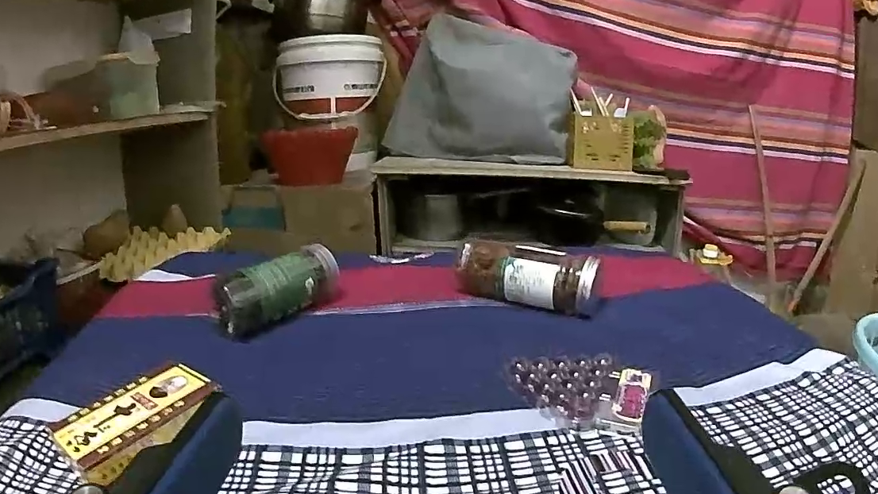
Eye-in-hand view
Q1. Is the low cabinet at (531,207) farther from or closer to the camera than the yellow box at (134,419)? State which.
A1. farther

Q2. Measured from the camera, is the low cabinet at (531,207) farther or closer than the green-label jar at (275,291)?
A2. farther

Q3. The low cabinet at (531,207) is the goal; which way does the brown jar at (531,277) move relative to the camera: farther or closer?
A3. farther

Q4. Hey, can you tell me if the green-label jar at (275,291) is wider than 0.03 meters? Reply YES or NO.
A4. YES

